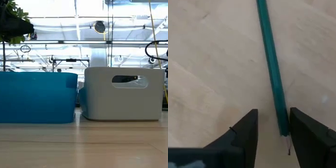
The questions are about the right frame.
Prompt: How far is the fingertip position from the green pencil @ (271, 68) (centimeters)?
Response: 3.5

